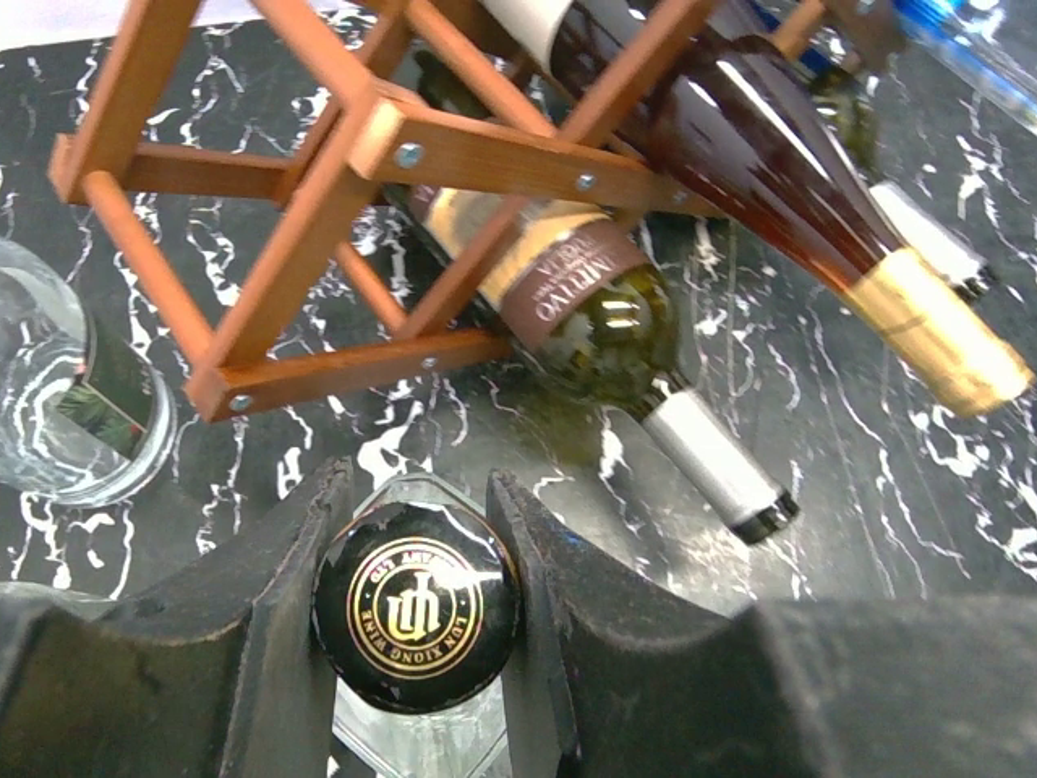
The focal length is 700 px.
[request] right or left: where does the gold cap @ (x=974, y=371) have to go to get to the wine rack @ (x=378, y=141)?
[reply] left
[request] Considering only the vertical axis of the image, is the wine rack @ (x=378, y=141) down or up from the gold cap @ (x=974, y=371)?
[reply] up
